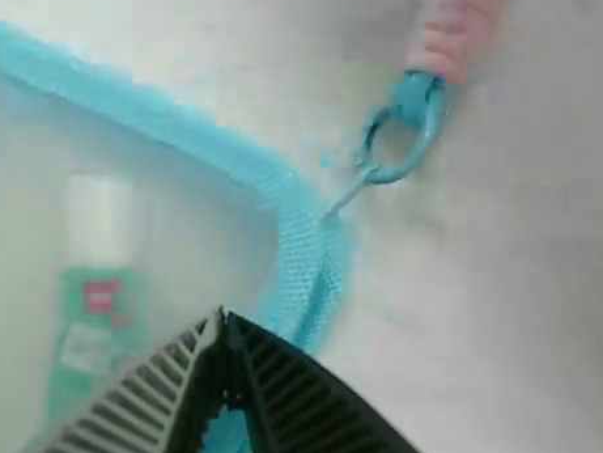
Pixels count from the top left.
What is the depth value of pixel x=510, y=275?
Estimated at 0.150 metres.

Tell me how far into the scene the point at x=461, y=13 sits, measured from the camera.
0.145 metres.

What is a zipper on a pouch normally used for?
It is used to open and close the pouch.

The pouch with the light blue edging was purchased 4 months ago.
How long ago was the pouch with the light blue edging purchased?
4 months ago

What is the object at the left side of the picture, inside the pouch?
A green container with a white top

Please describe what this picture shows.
A dark, ribbed gripper is positioned over a translucent pouch with light blue edging and a zipper, which holds a green and white container and lies on a pale surface.

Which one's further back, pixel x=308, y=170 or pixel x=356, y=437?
Pixel x=308, y=170, by depth.

